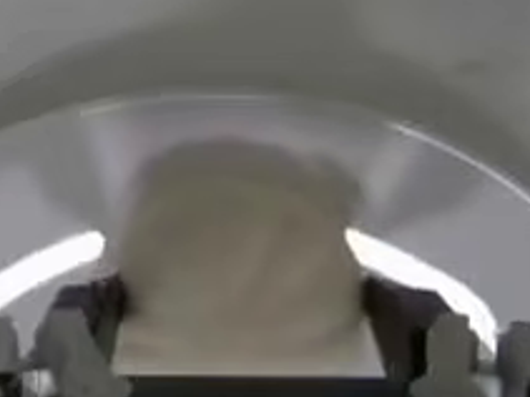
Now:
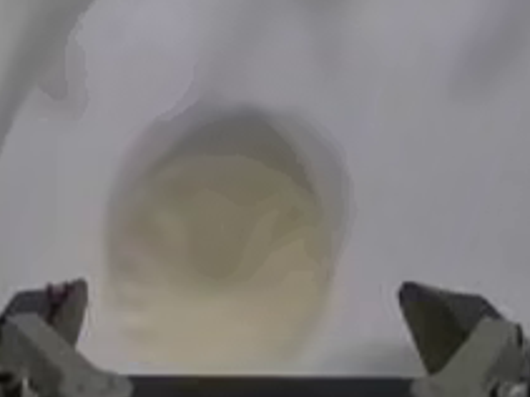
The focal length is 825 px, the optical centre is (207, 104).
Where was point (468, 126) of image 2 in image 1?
hidden
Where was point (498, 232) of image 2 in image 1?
out of view
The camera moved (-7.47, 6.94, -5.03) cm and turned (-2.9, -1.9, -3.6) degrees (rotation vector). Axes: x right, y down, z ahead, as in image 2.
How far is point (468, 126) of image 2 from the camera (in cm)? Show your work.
In image 1: hidden, so can't triangulate
Depth by eye ≈ 31.1 cm
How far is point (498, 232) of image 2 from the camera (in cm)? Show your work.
In image 1: out of view, so can't triangulate
Depth by eye ≈ 31.5 cm
